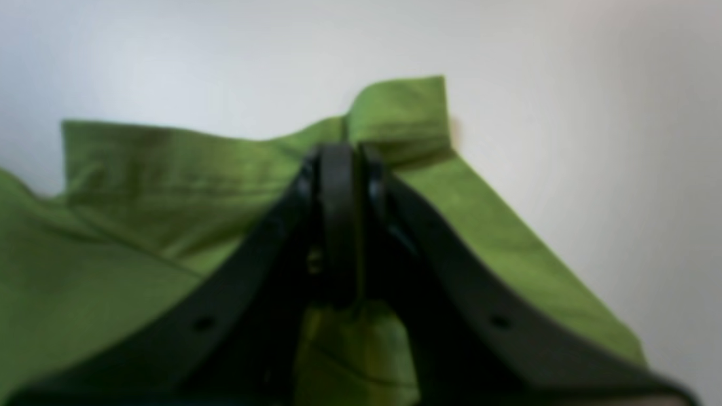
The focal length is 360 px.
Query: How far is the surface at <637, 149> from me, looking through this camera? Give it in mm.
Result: 137
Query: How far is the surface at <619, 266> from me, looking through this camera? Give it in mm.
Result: 129
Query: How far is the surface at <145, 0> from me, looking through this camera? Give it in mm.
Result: 131
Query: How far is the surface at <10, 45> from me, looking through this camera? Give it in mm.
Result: 124
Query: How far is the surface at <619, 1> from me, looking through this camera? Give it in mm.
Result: 147
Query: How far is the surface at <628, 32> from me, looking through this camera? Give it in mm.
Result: 145
